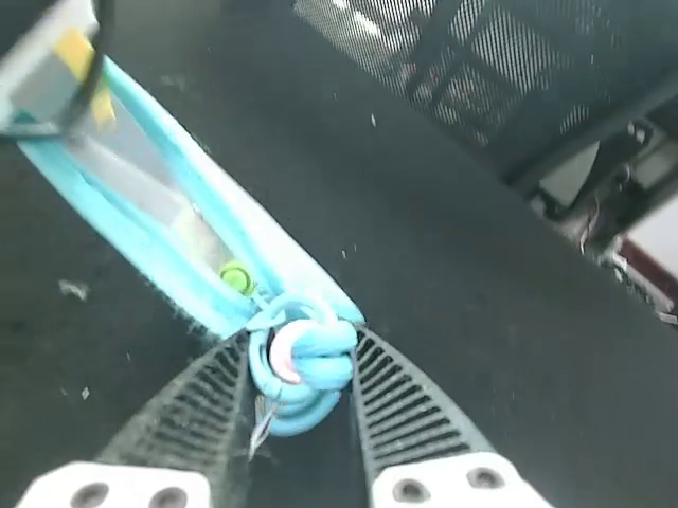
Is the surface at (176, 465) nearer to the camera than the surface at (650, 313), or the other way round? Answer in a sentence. From the camera's viewpoint, the closer of the surface at (650, 313) and the surface at (176, 465) is the surface at (176, 465).
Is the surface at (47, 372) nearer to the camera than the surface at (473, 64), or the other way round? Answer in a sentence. From the camera's viewpoint, the closer of the surface at (473, 64) and the surface at (47, 372) is the surface at (47, 372).
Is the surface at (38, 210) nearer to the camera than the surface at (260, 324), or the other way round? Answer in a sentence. From the camera's viewpoint, the closer of the surface at (260, 324) and the surface at (38, 210) is the surface at (260, 324).
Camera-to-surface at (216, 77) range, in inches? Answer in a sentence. The surface at (216, 77) lies at roughly 16.5 inches from the camera.
